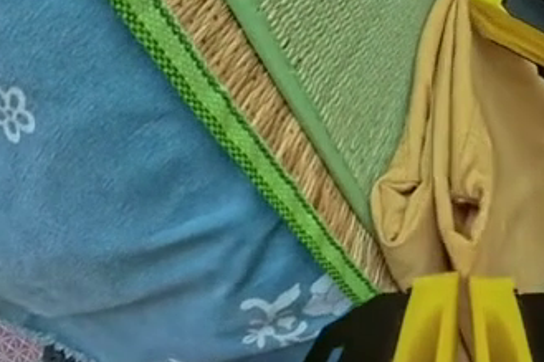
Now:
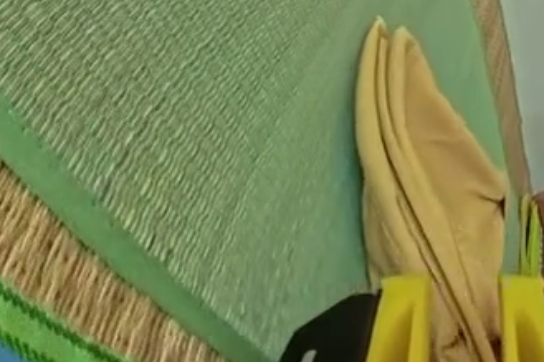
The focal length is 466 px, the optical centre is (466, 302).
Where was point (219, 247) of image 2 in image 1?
[327, 91]
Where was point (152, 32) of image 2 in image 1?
out of view
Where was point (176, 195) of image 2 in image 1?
[297, 31]
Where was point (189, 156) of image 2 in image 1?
[309, 7]
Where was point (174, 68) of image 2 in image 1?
out of view
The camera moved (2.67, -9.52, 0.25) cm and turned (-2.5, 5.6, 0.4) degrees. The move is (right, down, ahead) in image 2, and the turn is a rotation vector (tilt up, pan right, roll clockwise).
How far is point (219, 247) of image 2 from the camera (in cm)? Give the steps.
Match in image 1: (327, 91)
Lens distortion: too large to triangulate
Estimated depth ~ 21.5 cm
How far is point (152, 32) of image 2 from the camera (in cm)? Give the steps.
Match in image 1: out of view, so can't triangulate
Estimated depth ~ 16.1 cm
